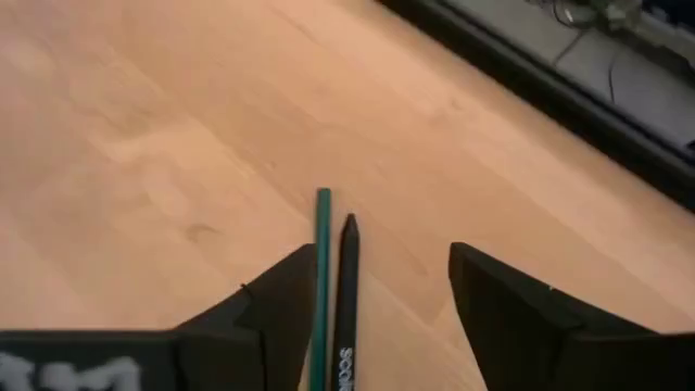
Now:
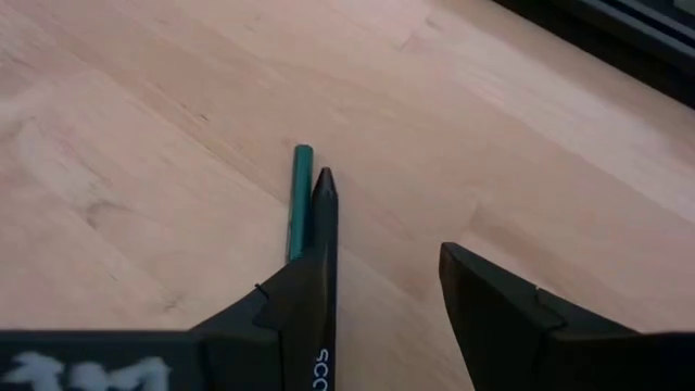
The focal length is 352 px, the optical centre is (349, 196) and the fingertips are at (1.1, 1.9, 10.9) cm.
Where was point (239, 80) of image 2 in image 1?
[301, 137]
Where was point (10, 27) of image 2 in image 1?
[137, 85]
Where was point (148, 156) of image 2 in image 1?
[233, 192]
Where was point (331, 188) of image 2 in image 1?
[355, 228]
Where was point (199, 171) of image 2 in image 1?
[269, 207]
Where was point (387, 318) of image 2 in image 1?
[402, 335]
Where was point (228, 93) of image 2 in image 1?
[292, 147]
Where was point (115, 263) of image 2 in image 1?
[207, 271]
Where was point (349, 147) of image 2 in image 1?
[380, 198]
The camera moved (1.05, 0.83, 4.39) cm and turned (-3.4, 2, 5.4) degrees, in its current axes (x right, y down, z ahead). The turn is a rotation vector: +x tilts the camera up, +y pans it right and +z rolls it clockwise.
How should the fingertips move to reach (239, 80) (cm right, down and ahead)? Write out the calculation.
In image 1: (301, 137)
Lens distortion: small
Corrected for the turn = (301, 137) rotated by (3.4, -2, -5.4) degrees = (281, 120)
Disparity in x = 281 - 239 = 42 px
Pixels from centre = 281 - 349 = -68 px
Depth = (focal length * move right - pixels from centre * move ahead) / disparity = (352 * 1.05 - (-68) * 4.39) / 42 = (369.6 - (-298.52)) / 42 = 668.12 / 42 = 15.9 cm
Right of the camera = (x - centre x) * depth / focal length = (239 - 349) * 15.9 / 352 = -5.0 cm
Down from the camera = (y - centre y) * depth / focal length = (80 - 196) * 15.9 / 352 = -5.2 cm
Offset = (right, down, depth) - fingertips = (-5.0, -5.2, 15.9) - (1.1, 1.9, 10.9) = (-6.1, -7.1, 5.0) cm
Would the fingertips close on that exact spot? no
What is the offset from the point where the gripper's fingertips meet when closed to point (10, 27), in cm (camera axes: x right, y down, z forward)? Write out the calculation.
In image 1: (137, 85)
Lens distortion: small
Corrected for the turn = (137, 85) rotated by (3.4, -2, -5.4) degrees = (105, 81)
Disparity in x = 105 - 10 = 95 px
Pixels from centre = 105 - 349 = -244 px
Depth = (focal length * move right - pixels from centre * move ahead) / disparity = (352 * 1.05 - (-244) * 4.39) / 95 = (369.6 - (-1071.16)) / 95 = 1440.76 / 95 = 15.2 cm
Right of the camera ~ -14.8 cm
Down from the camera ~ -7.4 cm
Offset = (right, down, depth) - fingertips = (-14.8, -7.4, 15.2) - (1.1, 1.9, 10.9) = (-15.9, -9.3, 4.3) cm
Would the fingertips close on that exact spot? no
